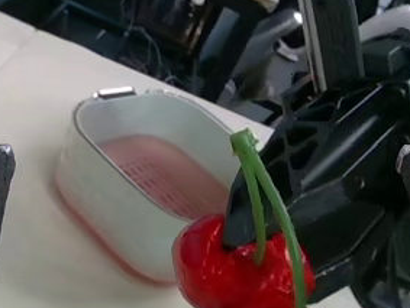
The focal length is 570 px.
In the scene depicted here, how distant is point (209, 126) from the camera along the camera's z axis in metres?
0.522

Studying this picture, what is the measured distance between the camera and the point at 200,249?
0.114 metres

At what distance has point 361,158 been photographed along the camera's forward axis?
14.9 cm

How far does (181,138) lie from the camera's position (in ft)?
1.762

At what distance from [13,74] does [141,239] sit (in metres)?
0.267

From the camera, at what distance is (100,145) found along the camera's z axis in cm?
49.0

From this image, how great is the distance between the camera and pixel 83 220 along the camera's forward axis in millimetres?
438

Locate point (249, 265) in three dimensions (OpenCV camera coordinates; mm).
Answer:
(8, 21, 112)

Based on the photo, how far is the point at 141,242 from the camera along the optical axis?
40.7 cm

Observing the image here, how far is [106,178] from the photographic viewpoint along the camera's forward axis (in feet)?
1.322

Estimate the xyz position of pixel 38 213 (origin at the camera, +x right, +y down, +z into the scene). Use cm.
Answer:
(-12.5, 4.5, 42.3)

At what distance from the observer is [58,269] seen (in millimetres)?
389

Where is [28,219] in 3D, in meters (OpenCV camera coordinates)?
(-0.130, 0.048, 0.414)
